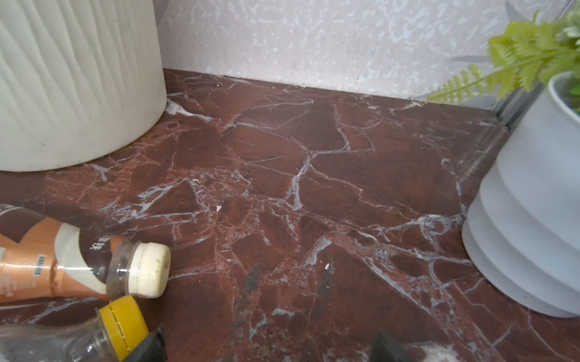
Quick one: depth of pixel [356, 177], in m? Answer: 0.270 m
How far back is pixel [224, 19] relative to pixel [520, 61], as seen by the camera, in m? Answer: 0.197 m
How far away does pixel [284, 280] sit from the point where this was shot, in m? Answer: 0.183 m
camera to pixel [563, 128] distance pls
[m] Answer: 0.147 m
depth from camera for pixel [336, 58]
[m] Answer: 0.415 m
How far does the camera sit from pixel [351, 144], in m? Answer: 0.308 m
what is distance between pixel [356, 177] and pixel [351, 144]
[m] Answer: 0.052 m
